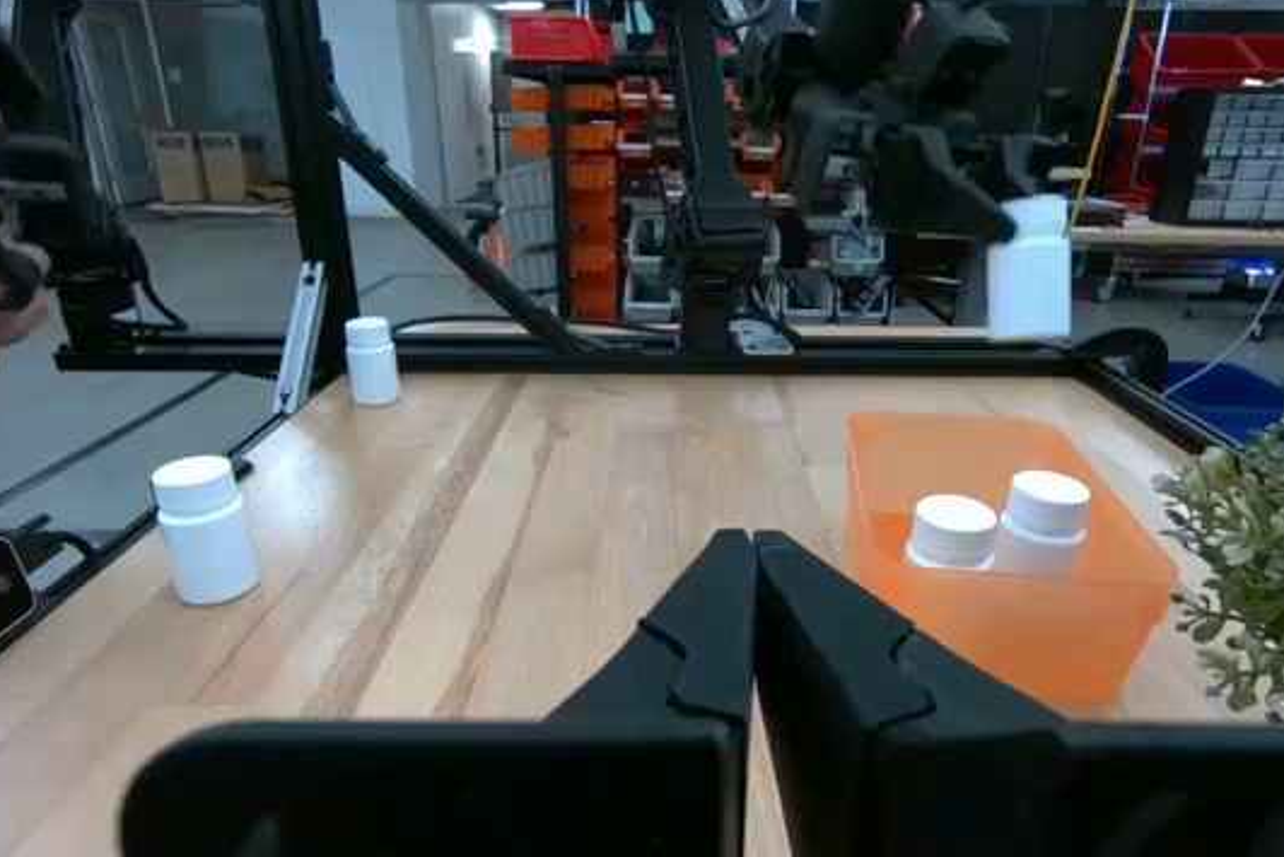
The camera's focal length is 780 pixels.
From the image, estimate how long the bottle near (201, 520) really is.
about 7.2 cm
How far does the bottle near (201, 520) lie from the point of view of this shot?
about 37.4 cm
